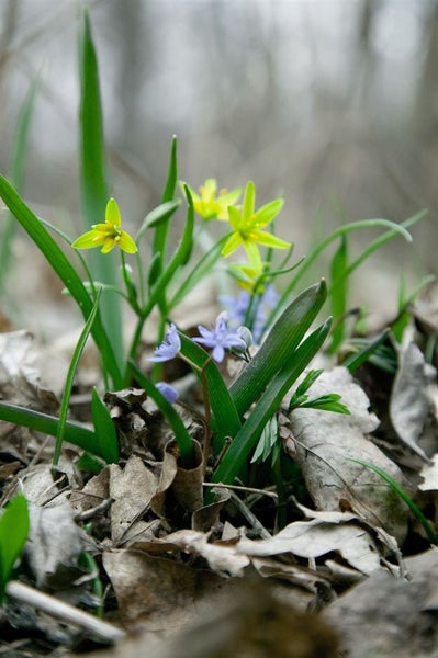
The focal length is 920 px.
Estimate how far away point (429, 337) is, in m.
0.338
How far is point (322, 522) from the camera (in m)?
0.246
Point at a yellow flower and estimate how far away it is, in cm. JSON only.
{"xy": [253, 227], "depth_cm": 28.4}
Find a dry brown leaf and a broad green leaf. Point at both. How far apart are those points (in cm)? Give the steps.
Dry brown leaf: pixel (339, 451), depth ≈ 27.0 cm
Broad green leaf: pixel (267, 407), depth ≈ 25.0 cm
Offset across the image ≈ 2.7 cm
Depth offset = 27.0 − 25.0 = 2.0 cm
Total distance = √(offset across the image² + depth offset²) = √(2.7² + 2.0²) = 3.4 cm
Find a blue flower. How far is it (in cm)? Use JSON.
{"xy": [243, 306], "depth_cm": 33.4}
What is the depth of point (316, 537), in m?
0.242
